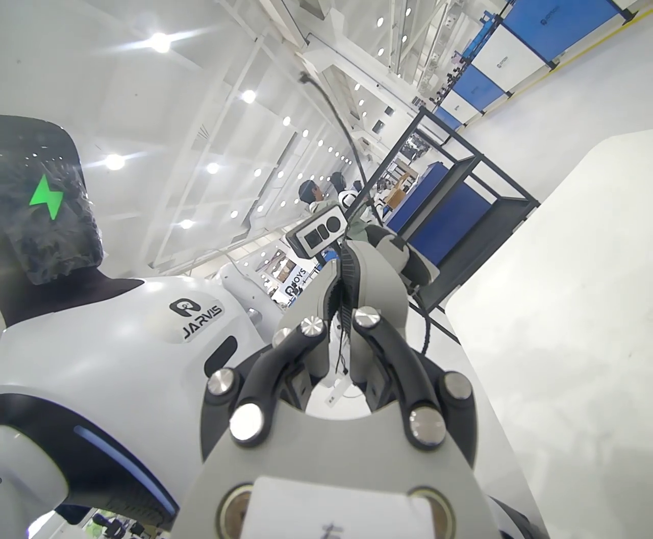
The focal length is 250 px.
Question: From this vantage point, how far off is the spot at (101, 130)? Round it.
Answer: 2.80 m

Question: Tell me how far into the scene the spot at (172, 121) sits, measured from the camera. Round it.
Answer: 3.47 m

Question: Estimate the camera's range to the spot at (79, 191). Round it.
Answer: 0.30 m

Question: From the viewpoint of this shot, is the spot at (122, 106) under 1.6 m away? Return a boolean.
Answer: false

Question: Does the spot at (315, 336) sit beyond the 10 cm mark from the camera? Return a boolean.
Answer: false

